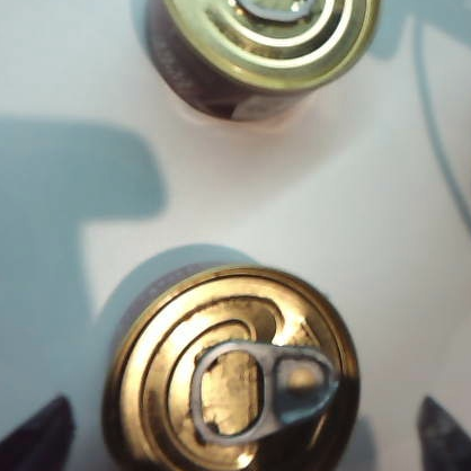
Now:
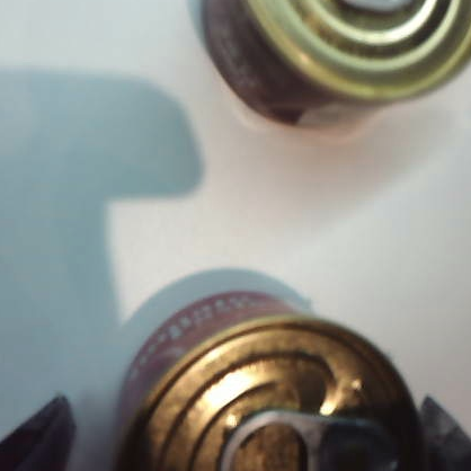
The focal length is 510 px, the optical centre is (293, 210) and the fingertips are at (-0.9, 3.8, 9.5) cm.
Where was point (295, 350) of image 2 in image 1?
[249, 294]
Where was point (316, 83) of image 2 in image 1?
[237, 81]
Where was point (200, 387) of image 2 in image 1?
[172, 324]
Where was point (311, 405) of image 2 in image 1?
[265, 336]
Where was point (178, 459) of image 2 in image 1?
[157, 382]
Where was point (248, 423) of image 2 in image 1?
[213, 351]
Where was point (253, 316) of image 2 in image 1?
[212, 269]
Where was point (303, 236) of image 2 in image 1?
[249, 211]
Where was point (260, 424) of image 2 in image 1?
[223, 351]
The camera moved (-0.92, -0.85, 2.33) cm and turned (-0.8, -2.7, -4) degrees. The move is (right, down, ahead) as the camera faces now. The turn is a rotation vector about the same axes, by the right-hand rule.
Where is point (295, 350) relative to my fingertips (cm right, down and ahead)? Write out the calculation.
Same point in image 1: (249, 294)
Lens distortion: small
Corrected for the turn = (249, 294) rotated by (0.8, 2.7, 4) degrees = (268, 284)
Disparity in y = 284 - 350 = -66 px
Pixels from centre = 284 - 210 = 74 px
Depth = (focal length * move down - pixels from centre * move ahead) / disparity = (510 * (-0.85) - 74 * 2.33) / (-66) = (-433.5 - 172.42) / (-66) = -605.92 / (-66) = 9.2 cm
Right of the camera = (x - centre x) * depth / focal length = (295 - 293) * 9.2 / 510 = 0.0 cm
Down from the camera = (y - centre y) * depth / focal length = (350 - 210) * 9.2 / 510 = 2.5 cm
Offset = (right, down, depth) - fingertips = (0.0, 2.5, 9.2) - (-0.9, 3.8, 9.5) = (0.9, -1.3, -0.3) cm
Between the fingers? maybe
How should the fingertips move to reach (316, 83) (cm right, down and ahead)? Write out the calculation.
Same point in image 1: (237, 81)
Lens distortion: small
Corrected for the turn = (237, 81) rotated by (0.8, 2.7, 4) degrees = (270, 71)
Disparity in x = 270 - 316 = -46 px
Pixels from centre = 270 - 293 = -23 px
Depth = (focal length * move right - pixels from centre * move ahead) / disparity = (510 * (-0.92) - (-23) * 2.33) / (-46) = (-469.2 - (-53.59)) / (-46) = -415.61 / (-46) = 9.0 cm
Right of the camera = (x - centre x) * depth / focal length = (316 - 293) * 9.0 / 510 = 0.4 cm
Down from the camera = (y - centre y) * depth / focal length = (83 - 210) * 9.0 / 510 = -2.2 cm
Offset = (right, down, depth) - fingertips = (0.4, -2.2, 9.0) - (-0.9, 3.8, 9.5) = (1.3, -6.0, -0.5) cm
Between the fingers? no
